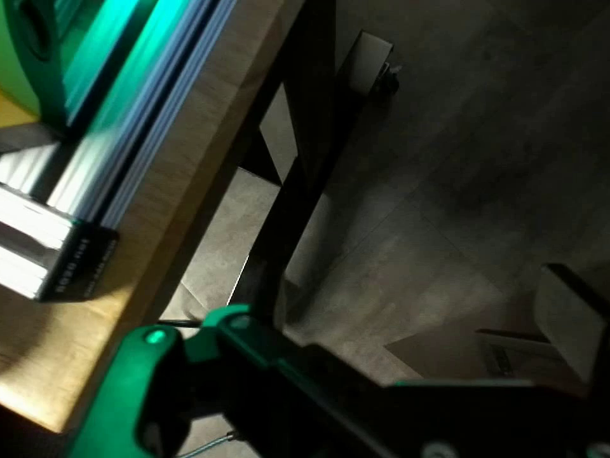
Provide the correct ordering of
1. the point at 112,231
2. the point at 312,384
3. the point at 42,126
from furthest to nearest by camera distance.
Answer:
the point at 112,231
the point at 42,126
the point at 312,384

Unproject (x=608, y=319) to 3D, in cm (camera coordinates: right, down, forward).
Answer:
(8.1, 2.4, 12.1)

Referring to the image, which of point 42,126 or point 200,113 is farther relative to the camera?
point 200,113

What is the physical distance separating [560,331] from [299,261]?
2.704 ft

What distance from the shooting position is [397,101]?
0.999 m

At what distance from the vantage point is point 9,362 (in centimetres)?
23.4

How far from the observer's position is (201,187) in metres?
0.256

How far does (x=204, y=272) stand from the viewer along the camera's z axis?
97.4cm

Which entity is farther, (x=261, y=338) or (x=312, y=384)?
(x=261, y=338)

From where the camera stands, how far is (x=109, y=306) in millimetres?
234

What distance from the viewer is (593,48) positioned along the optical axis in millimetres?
999

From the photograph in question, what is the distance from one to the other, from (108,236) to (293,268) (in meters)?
0.740

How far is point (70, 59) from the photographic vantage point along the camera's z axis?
0.215m

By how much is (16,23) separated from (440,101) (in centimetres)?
93.7

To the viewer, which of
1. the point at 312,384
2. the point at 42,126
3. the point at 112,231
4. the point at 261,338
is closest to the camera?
the point at 312,384

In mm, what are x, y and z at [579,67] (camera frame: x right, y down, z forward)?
(596, -352, 995)

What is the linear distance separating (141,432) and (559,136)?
1.086 meters

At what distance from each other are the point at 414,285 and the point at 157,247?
2.532ft

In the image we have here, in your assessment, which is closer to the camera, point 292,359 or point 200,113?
point 292,359

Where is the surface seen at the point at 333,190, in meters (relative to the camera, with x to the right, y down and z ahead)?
(0.060, -0.081, 0.977)

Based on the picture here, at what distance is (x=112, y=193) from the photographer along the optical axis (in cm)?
22.1

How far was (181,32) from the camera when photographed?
0.227 metres

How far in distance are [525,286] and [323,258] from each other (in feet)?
1.357
